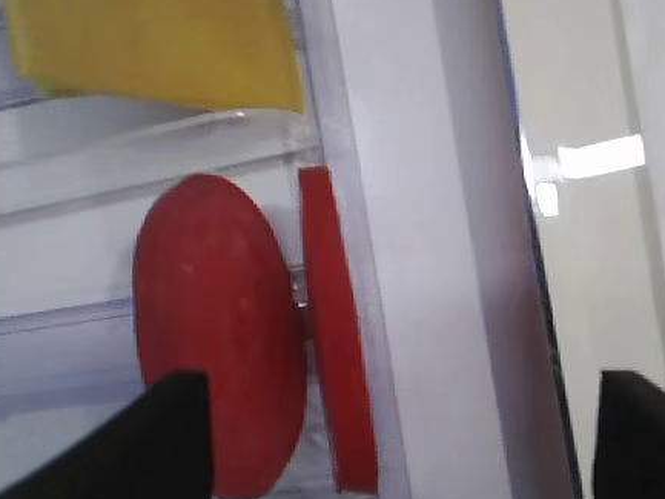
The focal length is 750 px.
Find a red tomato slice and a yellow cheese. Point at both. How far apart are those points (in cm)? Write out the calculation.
Red tomato slice: pixel (212, 289), depth ~ 19.2 cm
Yellow cheese: pixel (145, 8), depth ~ 19.0 cm
Difference in the image plane ~ 7.3 cm
Depth difference = 19.2 - 19.0 = 0.2 cm
Distance = sqrt(difference in the image plane**2 + depth difference**2) = sqrt(7.3**2 + 0.2**2) = 7.3 cm
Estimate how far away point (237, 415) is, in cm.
19.1
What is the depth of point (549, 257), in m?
0.226
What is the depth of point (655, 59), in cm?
21.8
